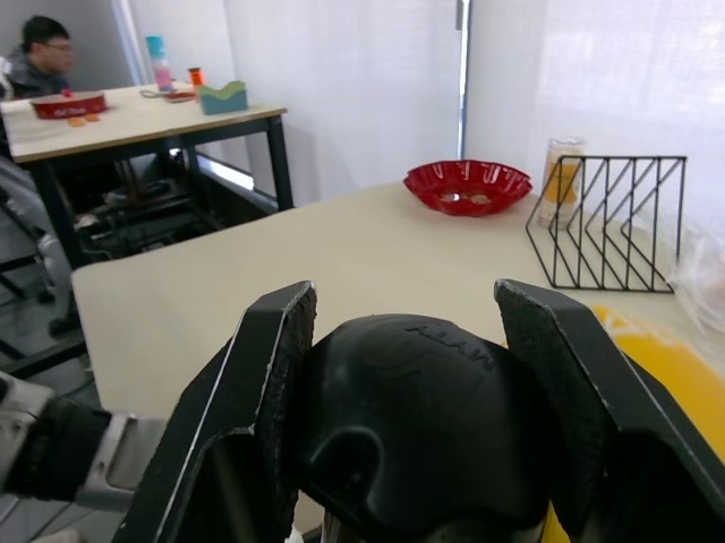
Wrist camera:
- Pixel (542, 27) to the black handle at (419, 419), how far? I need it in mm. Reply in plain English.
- Measured point to point, pixel (542, 27) and the black handle at (419, 419) are 1087 millimetres apart.
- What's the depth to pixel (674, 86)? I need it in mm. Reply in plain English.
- The distance between the lens and pixel (674, 86) is 771 millimetres.
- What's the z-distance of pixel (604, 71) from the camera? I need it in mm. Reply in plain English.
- Pixel (604, 71) is at a depth of 860 millimetres.
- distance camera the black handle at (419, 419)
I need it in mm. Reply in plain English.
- The distance from the camera to the black handle at (419, 419) is 64 millimetres.
